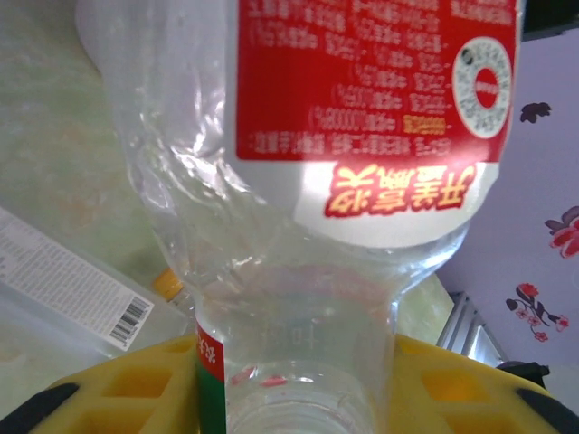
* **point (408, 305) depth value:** 542 millimetres
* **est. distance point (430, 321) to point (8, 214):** 557 millimetres
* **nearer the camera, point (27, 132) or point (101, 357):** point (101, 357)
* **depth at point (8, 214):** 193 millimetres
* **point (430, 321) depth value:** 565 millimetres
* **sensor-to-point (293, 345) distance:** 61 millimetres
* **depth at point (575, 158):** 557 millimetres
